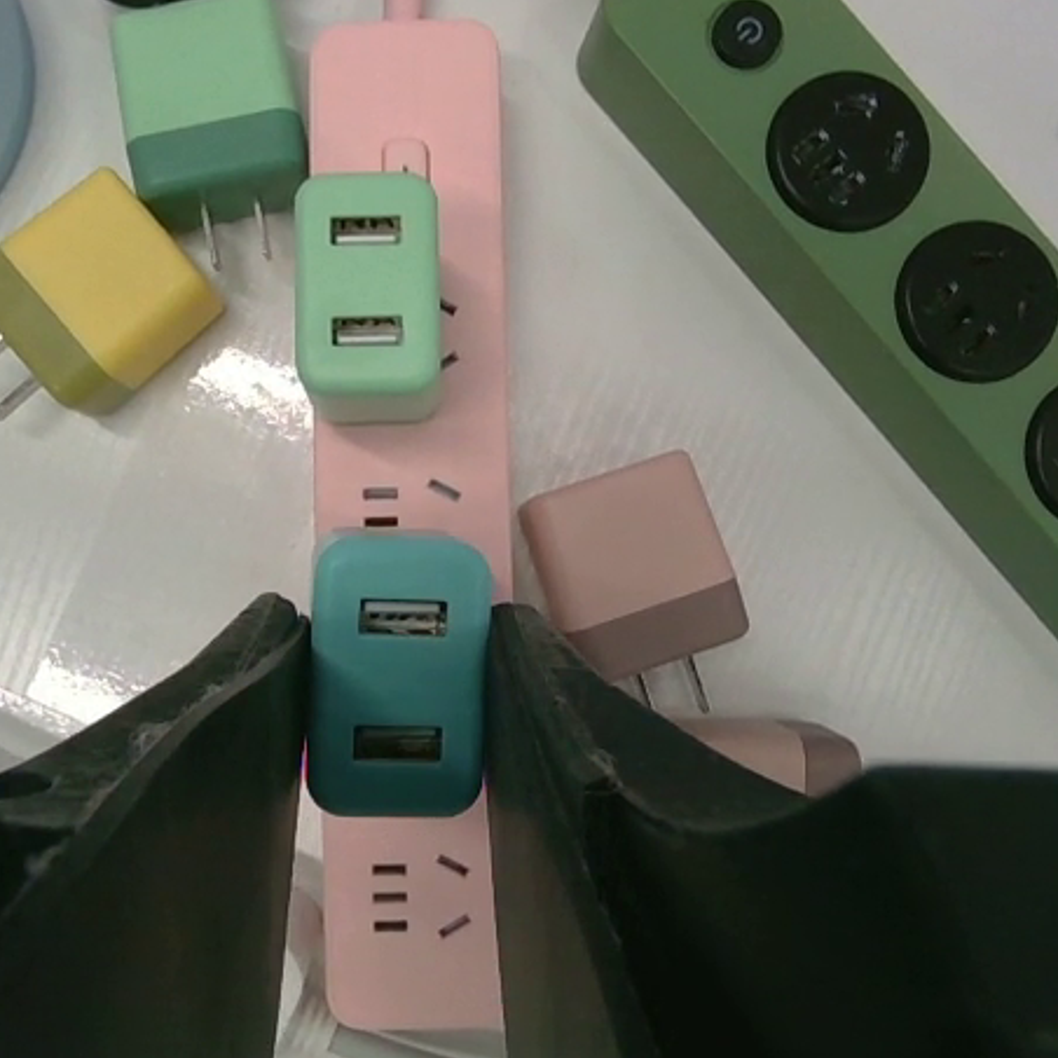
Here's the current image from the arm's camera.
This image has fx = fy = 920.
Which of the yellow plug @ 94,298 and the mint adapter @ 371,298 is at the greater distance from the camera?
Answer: the yellow plug
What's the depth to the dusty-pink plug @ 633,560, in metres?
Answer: 0.207 m
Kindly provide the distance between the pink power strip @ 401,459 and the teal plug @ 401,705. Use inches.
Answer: 3.3 in
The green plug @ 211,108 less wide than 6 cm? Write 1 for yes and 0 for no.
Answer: 1
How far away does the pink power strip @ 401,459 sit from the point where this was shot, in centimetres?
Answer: 20.5 cm
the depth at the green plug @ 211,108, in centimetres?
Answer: 20.9 cm
